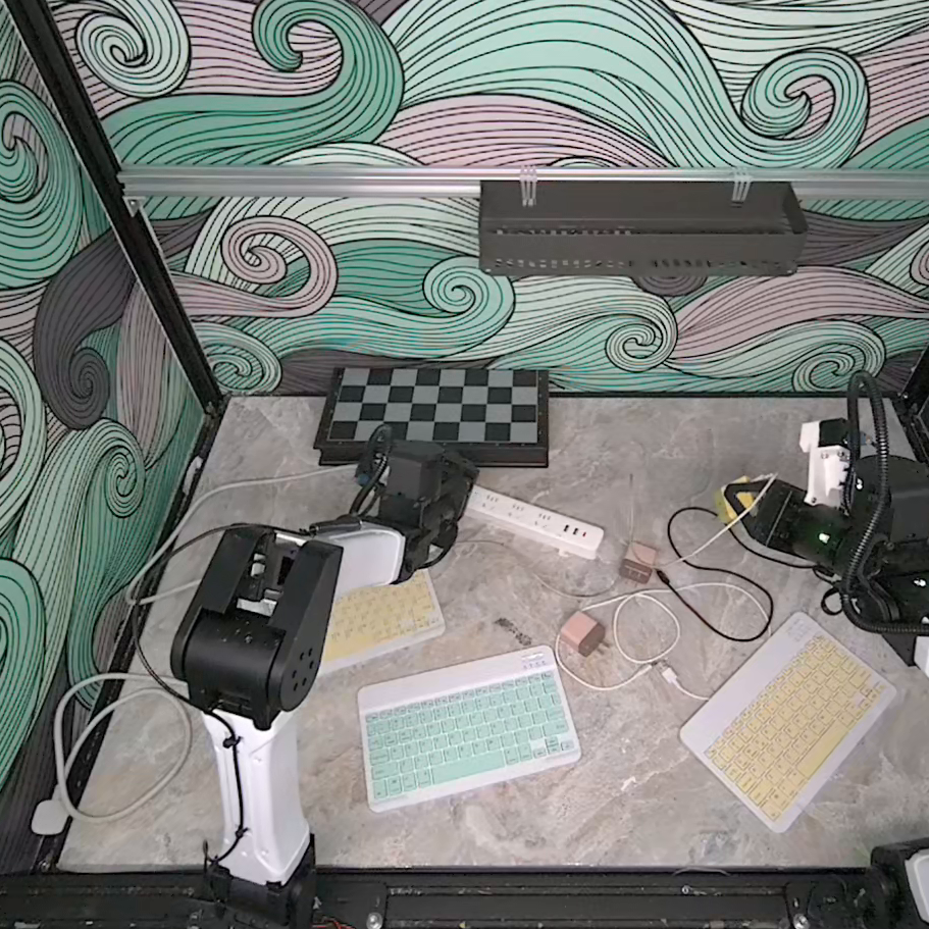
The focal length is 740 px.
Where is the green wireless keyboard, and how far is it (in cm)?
(452, 729), 88.0 cm
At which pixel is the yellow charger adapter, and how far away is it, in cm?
(725, 514), 82.5 cm
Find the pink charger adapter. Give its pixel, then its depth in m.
(582, 632), 0.943 m
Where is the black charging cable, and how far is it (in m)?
(686, 508), 1.086 m
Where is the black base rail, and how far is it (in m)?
(415, 916), 0.765 m
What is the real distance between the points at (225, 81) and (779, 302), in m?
0.818
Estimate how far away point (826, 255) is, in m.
1.073
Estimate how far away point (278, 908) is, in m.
0.637
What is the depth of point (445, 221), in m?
1.036
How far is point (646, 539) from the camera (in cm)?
105.1
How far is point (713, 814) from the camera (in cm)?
82.3
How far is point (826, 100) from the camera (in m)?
0.910
